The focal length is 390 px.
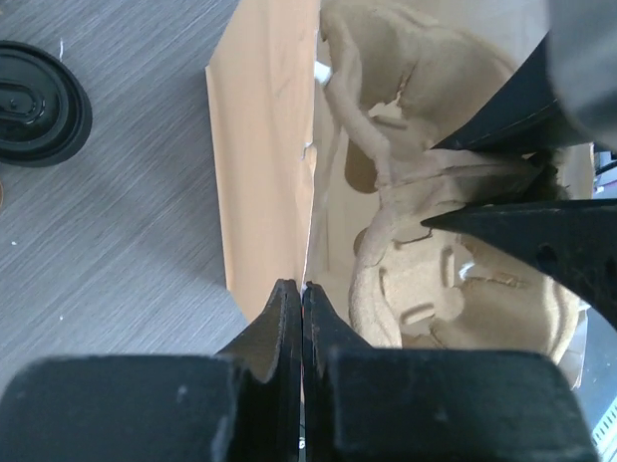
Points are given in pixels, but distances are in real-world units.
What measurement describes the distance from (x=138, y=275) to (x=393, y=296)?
0.883ft

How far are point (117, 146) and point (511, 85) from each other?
1.066 feet

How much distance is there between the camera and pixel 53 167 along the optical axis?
32.3cm

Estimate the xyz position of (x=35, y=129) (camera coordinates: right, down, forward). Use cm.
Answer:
(-20.0, -7.4, 28.3)

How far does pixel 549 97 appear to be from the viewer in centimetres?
8.9

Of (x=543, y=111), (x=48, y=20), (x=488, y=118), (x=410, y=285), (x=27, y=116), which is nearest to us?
(x=543, y=111)

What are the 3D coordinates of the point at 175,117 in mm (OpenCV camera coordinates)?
(-120, -103, 355)

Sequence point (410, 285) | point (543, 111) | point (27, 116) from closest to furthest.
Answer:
1. point (543, 111)
2. point (410, 285)
3. point (27, 116)

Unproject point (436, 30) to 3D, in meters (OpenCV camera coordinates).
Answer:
(0.054, -0.084, 0.164)

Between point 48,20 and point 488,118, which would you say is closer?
point 488,118

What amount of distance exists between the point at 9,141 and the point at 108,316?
0.528ft

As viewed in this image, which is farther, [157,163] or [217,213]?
[217,213]

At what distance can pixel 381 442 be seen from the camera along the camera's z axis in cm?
2.9

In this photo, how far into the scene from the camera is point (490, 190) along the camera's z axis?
0.415ft

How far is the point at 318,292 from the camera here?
12.2 cm

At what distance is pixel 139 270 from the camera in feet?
1.16

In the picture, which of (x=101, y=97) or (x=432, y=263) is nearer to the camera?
(x=432, y=263)

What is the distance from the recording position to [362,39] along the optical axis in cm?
16.1

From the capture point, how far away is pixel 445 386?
3.2cm

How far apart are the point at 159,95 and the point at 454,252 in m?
0.29

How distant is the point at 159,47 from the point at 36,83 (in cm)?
10.8

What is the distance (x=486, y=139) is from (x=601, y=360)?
2.251 feet

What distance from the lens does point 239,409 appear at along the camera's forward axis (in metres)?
0.04
